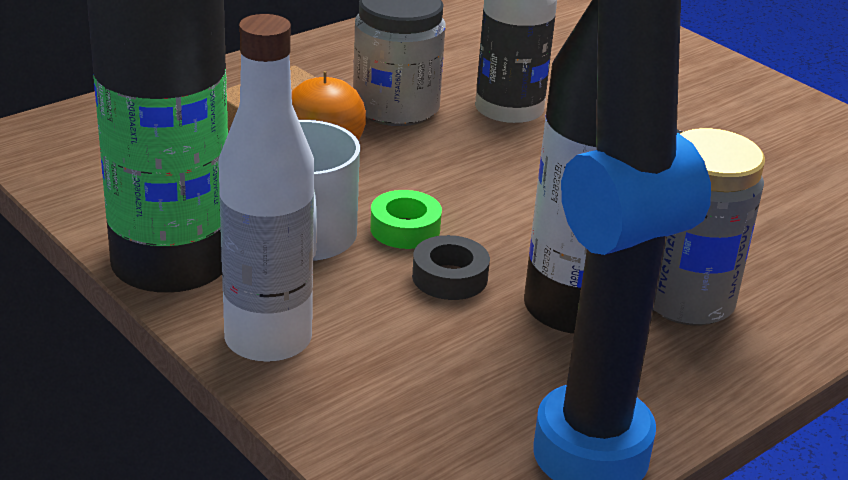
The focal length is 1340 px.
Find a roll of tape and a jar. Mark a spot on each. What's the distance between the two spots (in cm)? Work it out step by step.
Roll of tape: at (405, 208), depth ≈ 104.6 cm
Jar: at (399, 59), depth ≈ 113.3 cm
Gap across the image ≈ 12.8 cm
Depth gap = 113.3 − 104.6 = 8.7 cm
Total distance = √(gap across the image² + depth gap²) = √(12.8² + 8.7²) = 15.5 cm
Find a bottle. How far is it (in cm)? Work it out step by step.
Pixel: (266, 204)
Opposite edges: (219, 187), (313, 187)
Apparent span = 313 − 219 = 94 px
True span ≈ 5.9 cm
Distance = focal length × true span ÷ apparent span = 1340 × 5.9 ÷ 94 = 84.1 cm
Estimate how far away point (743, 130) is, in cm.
120.5
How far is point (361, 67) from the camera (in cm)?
115.5
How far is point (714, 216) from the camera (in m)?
0.90
